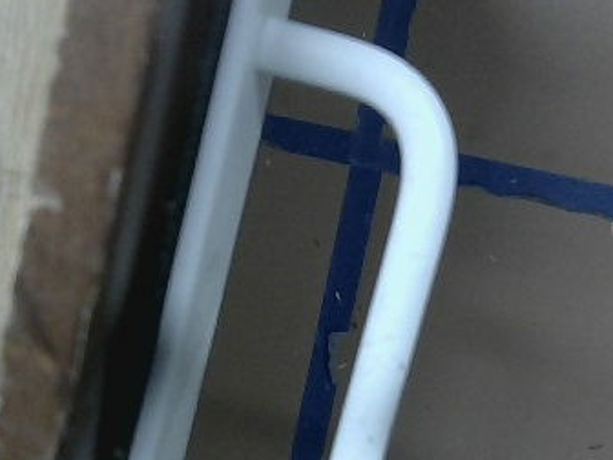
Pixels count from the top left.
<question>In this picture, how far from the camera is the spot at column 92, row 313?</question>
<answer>8.7 centimetres</answer>
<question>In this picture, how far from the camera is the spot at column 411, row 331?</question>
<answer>10.5 centimetres</answer>
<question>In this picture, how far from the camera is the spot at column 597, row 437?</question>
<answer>23.1 centimetres</answer>
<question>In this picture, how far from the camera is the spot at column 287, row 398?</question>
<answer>25.8 centimetres</answer>
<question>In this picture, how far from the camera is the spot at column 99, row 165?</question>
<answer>8.3 centimetres</answer>
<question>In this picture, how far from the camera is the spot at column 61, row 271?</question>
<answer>8.6 centimetres</answer>
